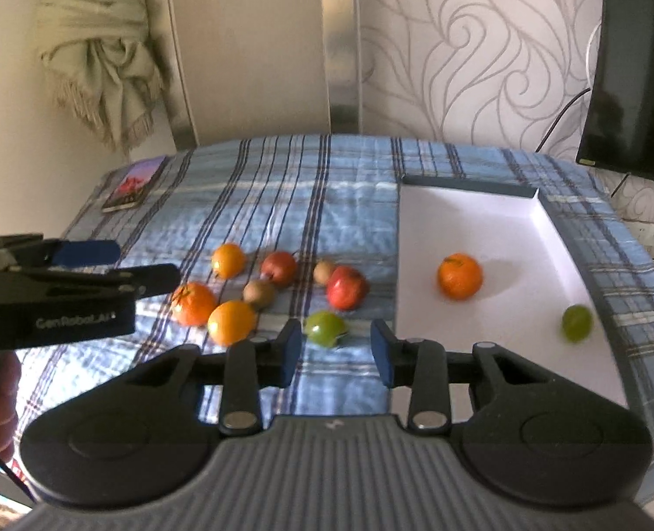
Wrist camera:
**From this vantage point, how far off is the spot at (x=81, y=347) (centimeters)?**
23.1 cm

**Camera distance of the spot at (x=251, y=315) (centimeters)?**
24.3 cm

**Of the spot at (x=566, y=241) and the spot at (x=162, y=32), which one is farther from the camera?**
The spot at (x=162, y=32)

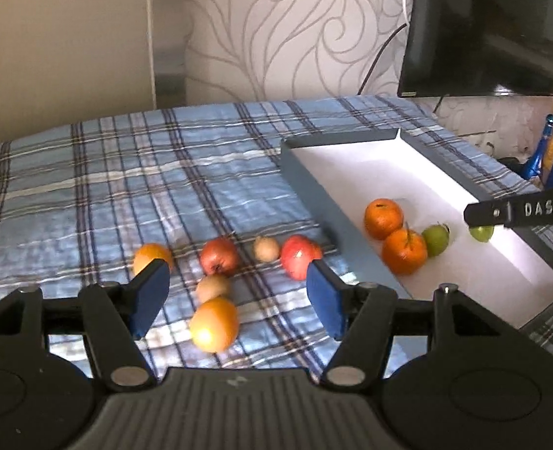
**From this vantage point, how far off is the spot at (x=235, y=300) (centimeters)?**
27.2 cm

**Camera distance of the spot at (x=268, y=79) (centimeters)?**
66.4 cm

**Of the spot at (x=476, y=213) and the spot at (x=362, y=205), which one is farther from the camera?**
The spot at (x=362, y=205)

